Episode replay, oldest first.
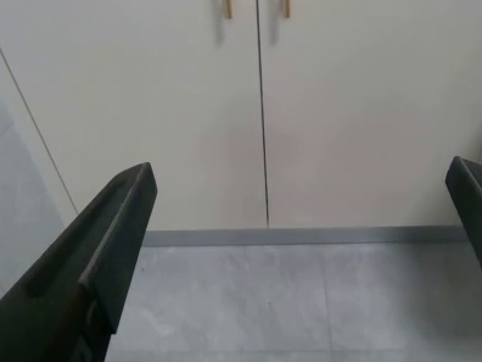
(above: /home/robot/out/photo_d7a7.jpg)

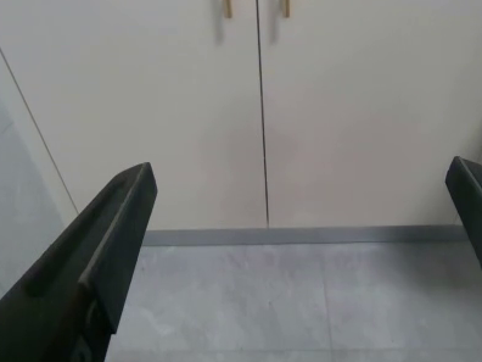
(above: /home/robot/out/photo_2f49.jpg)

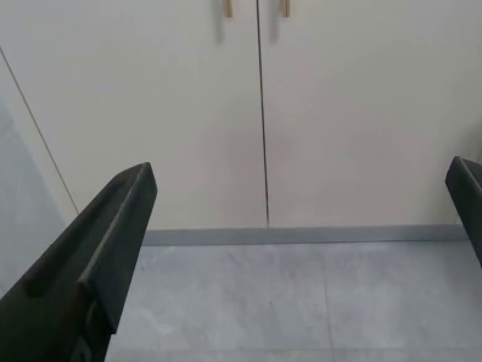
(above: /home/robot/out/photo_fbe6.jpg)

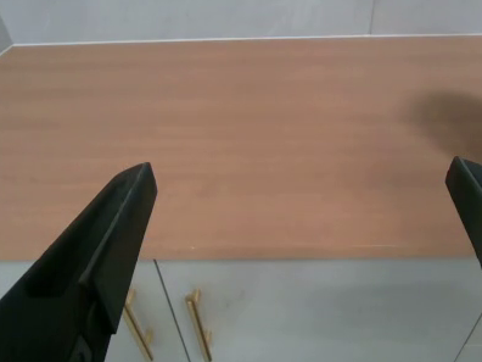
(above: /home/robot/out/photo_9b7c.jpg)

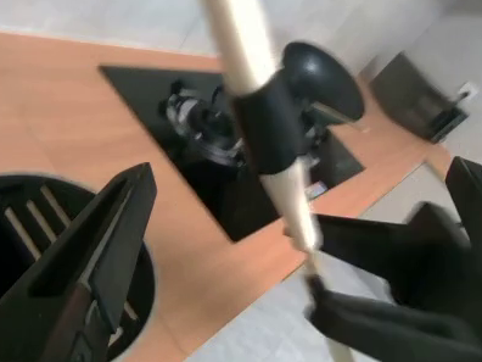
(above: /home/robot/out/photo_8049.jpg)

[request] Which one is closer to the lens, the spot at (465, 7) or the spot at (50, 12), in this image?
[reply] the spot at (50, 12)
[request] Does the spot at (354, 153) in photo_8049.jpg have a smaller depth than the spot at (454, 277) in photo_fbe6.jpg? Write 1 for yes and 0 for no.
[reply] 0
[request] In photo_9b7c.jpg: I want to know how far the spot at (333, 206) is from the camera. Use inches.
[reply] 17.3 inches
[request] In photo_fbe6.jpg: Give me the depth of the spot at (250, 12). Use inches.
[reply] 23.4 inches
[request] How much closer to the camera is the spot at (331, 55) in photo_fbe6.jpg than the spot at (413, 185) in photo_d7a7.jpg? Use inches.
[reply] 6.7 inches
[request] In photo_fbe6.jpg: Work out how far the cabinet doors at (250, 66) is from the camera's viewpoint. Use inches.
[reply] 25.6 inches
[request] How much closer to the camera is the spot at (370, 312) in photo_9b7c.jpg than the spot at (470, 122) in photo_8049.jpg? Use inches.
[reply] 45.4 inches
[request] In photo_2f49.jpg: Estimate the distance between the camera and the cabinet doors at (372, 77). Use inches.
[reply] 25.5 inches
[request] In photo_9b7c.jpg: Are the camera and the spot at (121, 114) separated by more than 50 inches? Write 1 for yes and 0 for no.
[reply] 0
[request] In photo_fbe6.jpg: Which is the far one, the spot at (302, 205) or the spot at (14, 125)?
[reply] the spot at (302, 205)
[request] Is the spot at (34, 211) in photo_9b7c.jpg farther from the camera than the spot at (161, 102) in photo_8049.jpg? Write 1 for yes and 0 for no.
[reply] 0
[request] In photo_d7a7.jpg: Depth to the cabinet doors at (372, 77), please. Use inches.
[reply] 25.5 inches
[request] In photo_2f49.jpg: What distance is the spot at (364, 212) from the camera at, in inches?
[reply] 33.9 inches
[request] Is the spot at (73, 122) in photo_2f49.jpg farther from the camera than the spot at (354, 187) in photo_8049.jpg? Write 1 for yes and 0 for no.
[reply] 0
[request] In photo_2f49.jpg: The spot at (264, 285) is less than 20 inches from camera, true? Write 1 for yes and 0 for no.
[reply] 0
